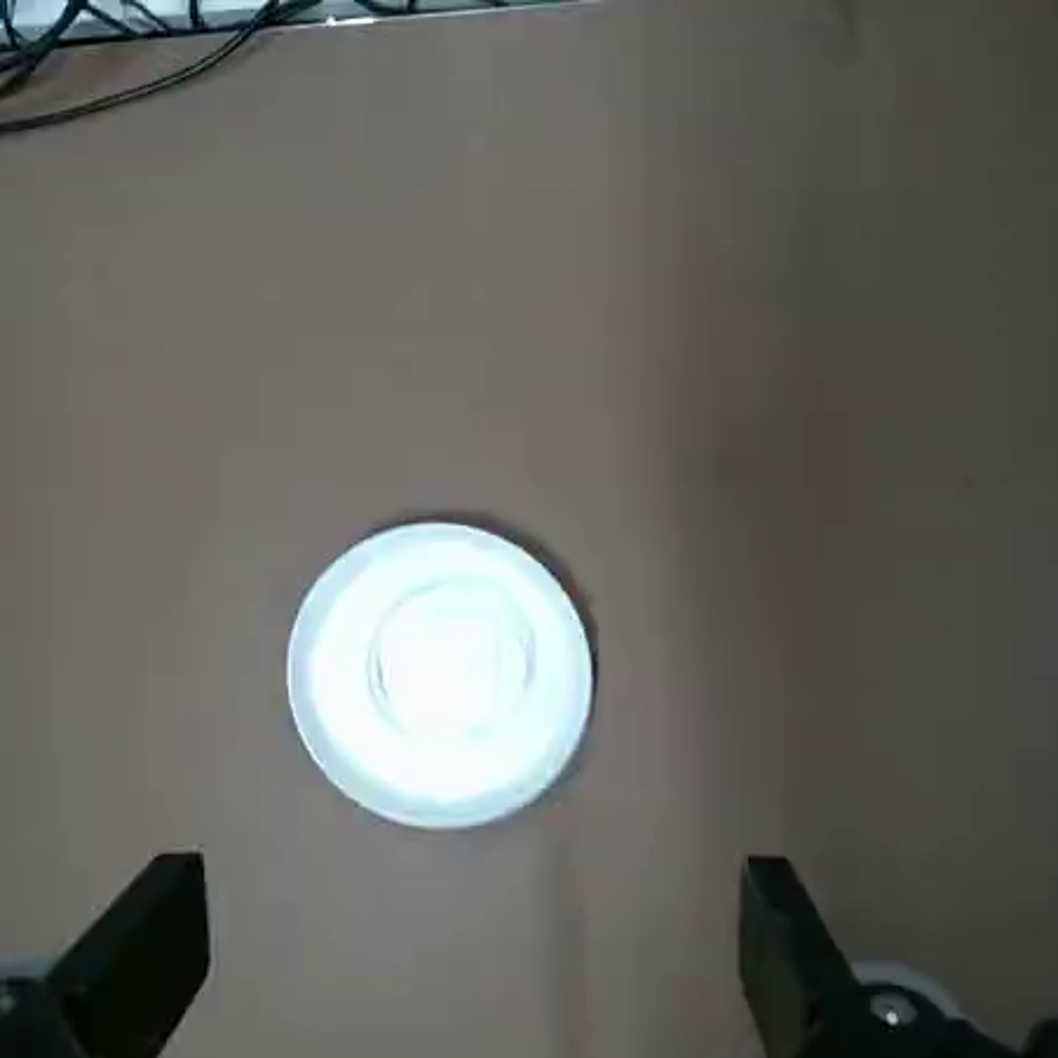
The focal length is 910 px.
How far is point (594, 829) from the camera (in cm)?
57.2
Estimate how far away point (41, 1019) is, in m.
0.10
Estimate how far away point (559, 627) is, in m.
0.56
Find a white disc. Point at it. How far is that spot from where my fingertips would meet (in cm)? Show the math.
Where the fingertips would meet: at (479, 871), depth ≈ 15.6 cm
White disc: at (437, 643), depth ≈ 56.5 cm
Ahead = object depth - fingertip depth = 56.5 - 15.6 = 40.9 cm
Right of the fingertips ≈ -4.7 cm
Down from the fingertips ≈ -0.9 cm
Straight-line distance = √(ahead² + right² + down²) = √(40.9² + (-4.7)² + (-0.9)²) = 41.2 cm
